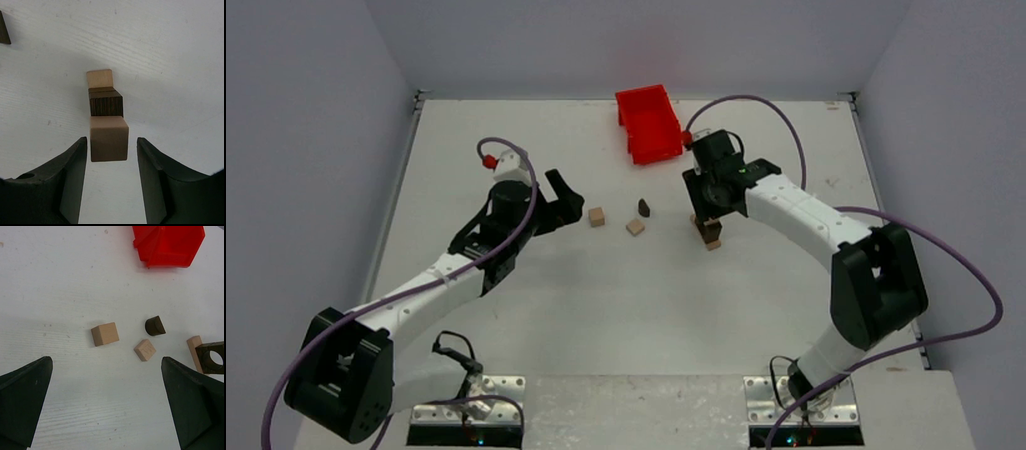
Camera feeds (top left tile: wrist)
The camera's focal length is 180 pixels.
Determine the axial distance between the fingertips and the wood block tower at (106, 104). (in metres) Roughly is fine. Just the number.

0.03

